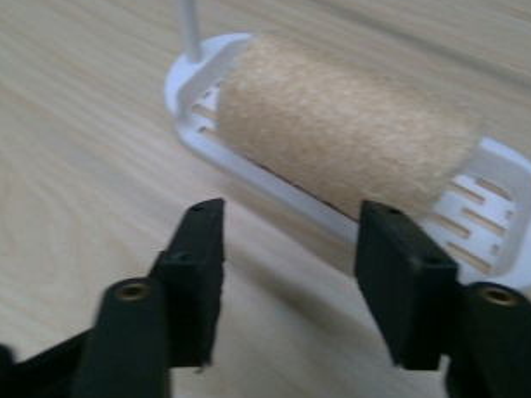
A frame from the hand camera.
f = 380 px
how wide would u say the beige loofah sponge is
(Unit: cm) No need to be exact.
Approximately 4cm

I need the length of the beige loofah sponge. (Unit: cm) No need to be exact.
Approximately 8cm

